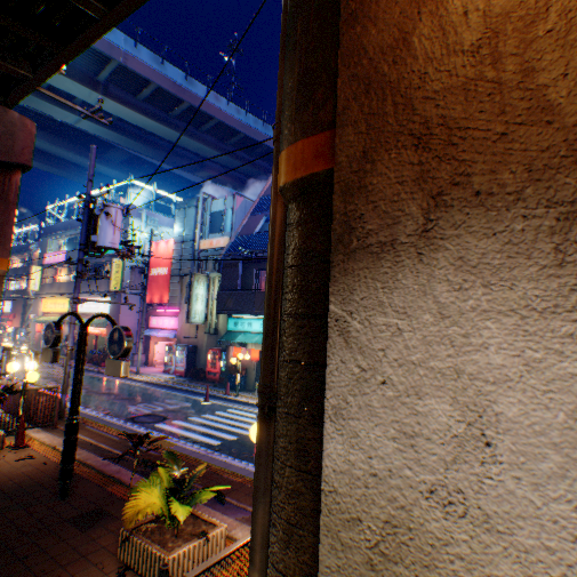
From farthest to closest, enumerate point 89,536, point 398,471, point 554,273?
point 89,536
point 398,471
point 554,273

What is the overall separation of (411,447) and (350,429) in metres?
0.37

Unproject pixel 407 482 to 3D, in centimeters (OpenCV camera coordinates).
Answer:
(65, 106, 201)

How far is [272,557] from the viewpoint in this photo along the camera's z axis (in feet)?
9.62

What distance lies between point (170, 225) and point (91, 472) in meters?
27.2

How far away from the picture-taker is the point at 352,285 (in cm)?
233

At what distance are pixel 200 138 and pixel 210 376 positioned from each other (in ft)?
91.9

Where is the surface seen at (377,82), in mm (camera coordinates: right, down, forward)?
(586, -1354, 2406)

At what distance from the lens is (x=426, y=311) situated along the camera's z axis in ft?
6.74

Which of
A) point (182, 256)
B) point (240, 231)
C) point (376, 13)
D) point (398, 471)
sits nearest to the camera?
point (398, 471)

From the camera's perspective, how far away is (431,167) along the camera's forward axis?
2139 millimetres

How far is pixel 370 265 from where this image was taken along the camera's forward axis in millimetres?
2278

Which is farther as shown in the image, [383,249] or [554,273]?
[383,249]

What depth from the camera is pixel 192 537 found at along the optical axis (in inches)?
197

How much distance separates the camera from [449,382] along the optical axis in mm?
1947

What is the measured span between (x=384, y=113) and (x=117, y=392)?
20.1 meters

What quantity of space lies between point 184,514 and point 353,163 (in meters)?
4.78

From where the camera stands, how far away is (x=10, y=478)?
24.3 ft

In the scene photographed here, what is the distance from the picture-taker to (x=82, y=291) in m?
31.7

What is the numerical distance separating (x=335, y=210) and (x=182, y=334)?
2549 cm

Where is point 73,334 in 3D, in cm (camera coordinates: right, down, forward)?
(-766, 162, 1293)

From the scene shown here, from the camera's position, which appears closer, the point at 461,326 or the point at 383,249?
the point at 461,326

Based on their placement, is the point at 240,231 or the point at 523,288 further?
the point at 240,231
